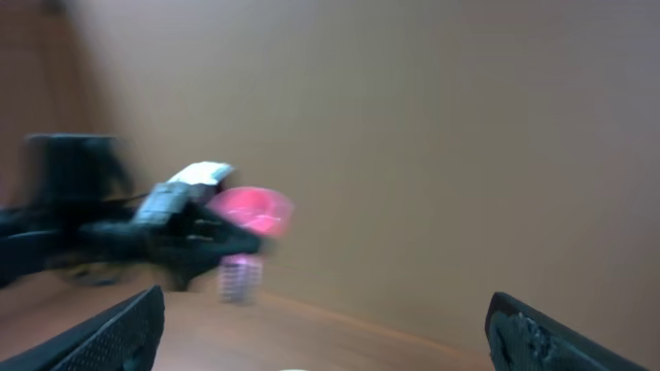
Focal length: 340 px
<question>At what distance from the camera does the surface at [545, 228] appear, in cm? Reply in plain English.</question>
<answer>50.7 centimeters.</answer>
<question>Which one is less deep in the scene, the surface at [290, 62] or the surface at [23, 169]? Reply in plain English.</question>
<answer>The surface at [290, 62] is the nearer one.</answer>
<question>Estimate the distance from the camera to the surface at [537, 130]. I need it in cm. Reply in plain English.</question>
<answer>Approximately 47.6 centimeters.</answer>
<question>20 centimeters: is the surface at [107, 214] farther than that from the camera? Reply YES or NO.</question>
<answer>YES.</answer>
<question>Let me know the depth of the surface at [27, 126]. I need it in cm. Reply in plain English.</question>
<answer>75.2 centimeters.</answer>
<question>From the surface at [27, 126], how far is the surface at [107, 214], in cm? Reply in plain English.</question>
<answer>roughly 65.7 centimeters</answer>
